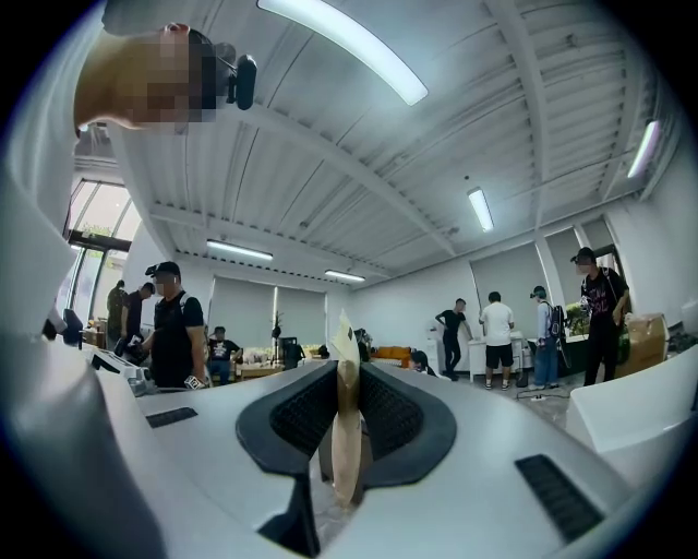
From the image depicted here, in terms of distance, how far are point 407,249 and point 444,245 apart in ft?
2.71

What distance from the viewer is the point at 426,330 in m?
3.60

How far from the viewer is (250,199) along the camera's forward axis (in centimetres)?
192.7

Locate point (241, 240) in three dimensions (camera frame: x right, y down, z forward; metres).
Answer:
(-2.169, -0.821, 2.880)

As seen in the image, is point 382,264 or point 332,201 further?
point 382,264

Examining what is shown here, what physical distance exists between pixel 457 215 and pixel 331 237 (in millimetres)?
2306

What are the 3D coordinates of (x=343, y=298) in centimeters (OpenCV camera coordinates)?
(-25.9, 61.3, 592.9)

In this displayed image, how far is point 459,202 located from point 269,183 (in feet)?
8.89

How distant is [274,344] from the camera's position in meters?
4.03

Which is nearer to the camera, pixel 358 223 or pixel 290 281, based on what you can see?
pixel 358 223

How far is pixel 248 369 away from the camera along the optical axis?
280.0 cm

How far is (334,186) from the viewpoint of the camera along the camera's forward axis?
6.195ft

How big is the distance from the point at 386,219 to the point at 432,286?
7.933 ft

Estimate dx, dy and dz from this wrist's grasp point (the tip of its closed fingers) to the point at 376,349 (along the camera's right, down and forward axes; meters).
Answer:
(0.818, 2.019, 4.635)

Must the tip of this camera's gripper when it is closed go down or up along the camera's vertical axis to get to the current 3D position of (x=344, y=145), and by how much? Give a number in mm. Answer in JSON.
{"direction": "up", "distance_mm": 1426}

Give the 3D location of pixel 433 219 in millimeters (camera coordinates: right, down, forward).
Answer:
(1442, -1069, 2561)

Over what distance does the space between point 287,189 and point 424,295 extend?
3.93 m

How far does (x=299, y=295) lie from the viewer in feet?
16.51

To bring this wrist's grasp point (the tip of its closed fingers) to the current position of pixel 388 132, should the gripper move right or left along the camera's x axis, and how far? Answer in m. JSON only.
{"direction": "right", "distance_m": 0.379}

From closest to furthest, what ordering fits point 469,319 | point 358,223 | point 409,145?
point 409,145 → point 358,223 → point 469,319

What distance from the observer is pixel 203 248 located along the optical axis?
9.717 feet

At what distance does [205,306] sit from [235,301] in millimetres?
760

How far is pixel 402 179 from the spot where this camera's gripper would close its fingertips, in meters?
2.25

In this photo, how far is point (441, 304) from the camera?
12.402 feet

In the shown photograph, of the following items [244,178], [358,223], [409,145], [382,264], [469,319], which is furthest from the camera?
[382,264]

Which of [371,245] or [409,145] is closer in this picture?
[409,145]

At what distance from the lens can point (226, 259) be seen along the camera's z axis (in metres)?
3.60
